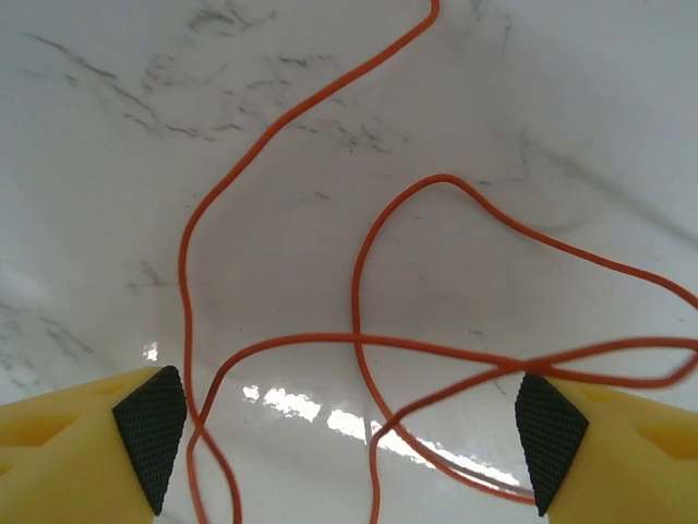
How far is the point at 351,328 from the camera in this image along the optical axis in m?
0.11

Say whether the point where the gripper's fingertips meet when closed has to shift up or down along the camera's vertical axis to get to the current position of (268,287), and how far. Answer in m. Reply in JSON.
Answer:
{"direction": "up", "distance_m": 0.023}

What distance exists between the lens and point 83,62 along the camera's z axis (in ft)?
0.31

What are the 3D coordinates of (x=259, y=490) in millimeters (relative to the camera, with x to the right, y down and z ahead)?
(-24, 63, 116)

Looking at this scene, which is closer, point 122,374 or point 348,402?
point 122,374

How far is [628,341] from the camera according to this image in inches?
4.39

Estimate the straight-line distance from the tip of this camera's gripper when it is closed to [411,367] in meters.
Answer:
0.02

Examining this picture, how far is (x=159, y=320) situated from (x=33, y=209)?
1.55 inches

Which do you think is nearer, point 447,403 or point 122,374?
point 122,374

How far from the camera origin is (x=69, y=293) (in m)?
0.10

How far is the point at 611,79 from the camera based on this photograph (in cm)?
9.9

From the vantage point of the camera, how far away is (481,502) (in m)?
0.12

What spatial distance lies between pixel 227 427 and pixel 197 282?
4.0 centimetres

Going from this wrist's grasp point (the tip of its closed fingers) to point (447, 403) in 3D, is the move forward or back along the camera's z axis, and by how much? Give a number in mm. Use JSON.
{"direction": "forward", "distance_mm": 18}

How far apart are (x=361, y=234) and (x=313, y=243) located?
0.039 feet

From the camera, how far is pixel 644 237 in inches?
4.19

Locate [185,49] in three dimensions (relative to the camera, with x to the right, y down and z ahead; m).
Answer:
(-0.036, -0.048, 0.095)

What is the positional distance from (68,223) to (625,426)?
123 millimetres

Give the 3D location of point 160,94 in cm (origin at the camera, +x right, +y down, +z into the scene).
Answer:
(-4.3, -3.8, 9.7)

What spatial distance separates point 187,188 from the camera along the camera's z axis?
3.96 inches

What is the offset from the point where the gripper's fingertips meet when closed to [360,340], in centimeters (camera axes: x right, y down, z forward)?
(0.2, -1.0, 1.4)

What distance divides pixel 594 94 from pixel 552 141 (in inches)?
0.57

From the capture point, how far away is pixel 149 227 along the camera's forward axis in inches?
4.01

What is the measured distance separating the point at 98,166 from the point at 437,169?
0.263ft

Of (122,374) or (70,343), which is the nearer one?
(122,374)
